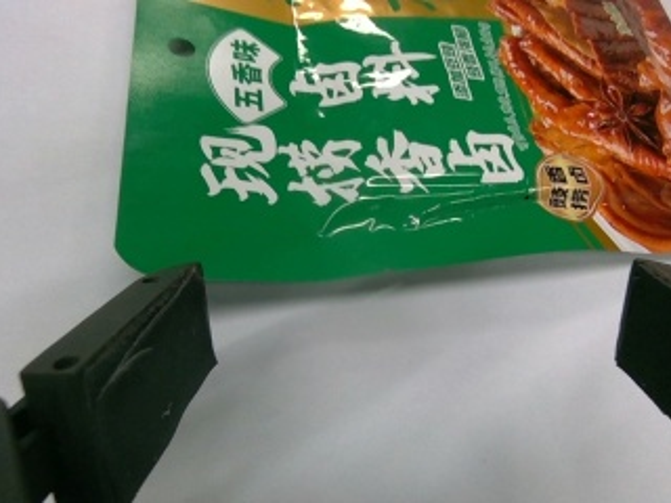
> Could you estimate how far the spot at (45,143) is from the camera? Report lengths in inches. Use a full sentence.
From the viewpoint of this photo, the spot at (45,143) is 5.7 inches away.
> The spot at (527,478) to the spot at (669,168), how far? Report lengths in inches. Use a full sentence.
As the crow flies, the spot at (527,478) to the spot at (669,168) is 4.8 inches.
> Work out how far the spot at (45,143) is from the spot at (453,235). Report lengths in inches. Use a full sentence.
Measured point to point, the spot at (45,143) and the spot at (453,235) are 5.0 inches apart.
> Give me the depth of the spot at (204,168). Report lengths in inches. Use a full sentence.
Relative to the camera, the spot at (204,168) sits at a depth of 5.2 inches.
> Tell me how far it is between the spot at (204,168) and the spot at (45,19). Report lengths in inches. Use a full sentence.
In the real scene, the spot at (204,168) and the spot at (45,19) are separated by 3.6 inches, point to point.
> Where along the depth axis is the spot at (527,478), counting from the camera? Report lengths in inches. Use a full sentence.
From the viewpoint of this photo, the spot at (527,478) is 4.7 inches away.
> What's nearer the camera in this picture, the spot at (453,235) or the spot at (45,19)? Use a full sentence.
Of the spot at (45,19) and the spot at (453,235), the one nearer the lens is the spot at (453,235).
> what depth is the spot at (456,231) at
Report lengths in inches. Use a full sentence.
The distance between the lens and the spot at (456,231) is 5.4 inches.
